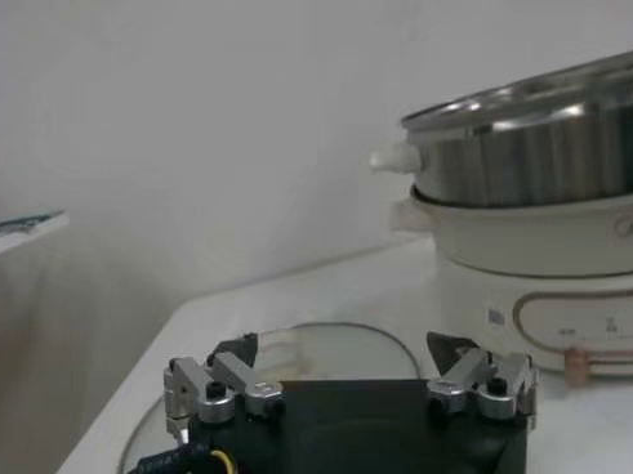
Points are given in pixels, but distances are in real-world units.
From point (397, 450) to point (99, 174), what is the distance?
72.5 centimetres

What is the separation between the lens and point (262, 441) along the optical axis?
0.463 feet

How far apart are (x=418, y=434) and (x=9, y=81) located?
2.694 feet

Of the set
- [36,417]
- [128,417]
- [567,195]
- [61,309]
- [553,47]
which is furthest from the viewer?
[36,417]

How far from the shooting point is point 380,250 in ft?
2.406

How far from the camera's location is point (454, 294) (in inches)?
15.53

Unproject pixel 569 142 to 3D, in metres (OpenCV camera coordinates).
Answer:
(0.162, -0.060, 0.271)

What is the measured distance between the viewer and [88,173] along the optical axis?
2.361 feet

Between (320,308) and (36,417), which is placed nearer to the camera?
(320,308)

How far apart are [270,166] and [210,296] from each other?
0.820 feet

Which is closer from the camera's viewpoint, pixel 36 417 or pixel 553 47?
pixel 553 47

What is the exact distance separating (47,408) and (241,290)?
500 mm

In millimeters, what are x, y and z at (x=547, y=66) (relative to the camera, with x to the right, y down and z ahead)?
(352, -260, 648)

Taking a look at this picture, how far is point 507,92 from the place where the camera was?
0.498m

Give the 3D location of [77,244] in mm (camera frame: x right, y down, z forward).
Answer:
(-424, 13, 753)

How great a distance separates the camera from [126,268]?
2.500 feet

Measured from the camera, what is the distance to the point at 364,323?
50.9 centimetres

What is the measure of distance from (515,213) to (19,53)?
765mm

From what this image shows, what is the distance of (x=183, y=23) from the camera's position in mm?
654

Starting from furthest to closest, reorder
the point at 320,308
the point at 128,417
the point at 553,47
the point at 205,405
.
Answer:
the point at 553,47, the point at 320,308, the point at 128,417, the point at 205,405

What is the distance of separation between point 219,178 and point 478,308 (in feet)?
1.609

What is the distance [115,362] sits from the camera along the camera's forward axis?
0.813 meters

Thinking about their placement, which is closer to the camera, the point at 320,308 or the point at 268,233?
the point at 320,308
